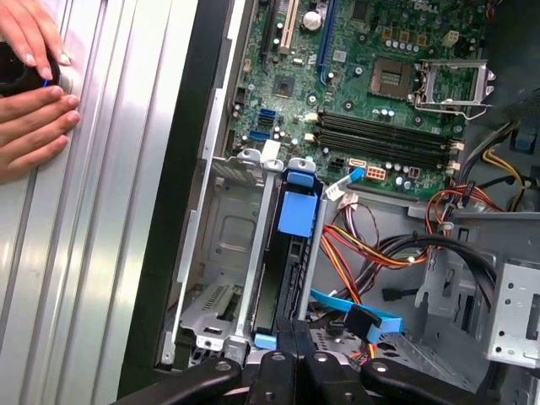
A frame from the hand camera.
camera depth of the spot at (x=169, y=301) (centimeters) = 20.0
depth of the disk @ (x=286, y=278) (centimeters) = 21.7
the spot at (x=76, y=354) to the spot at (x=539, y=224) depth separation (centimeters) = 14.8
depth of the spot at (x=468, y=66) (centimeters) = 33.8
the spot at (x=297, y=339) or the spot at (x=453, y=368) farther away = spot at (x=453, y=368)
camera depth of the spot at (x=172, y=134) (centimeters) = 20.0
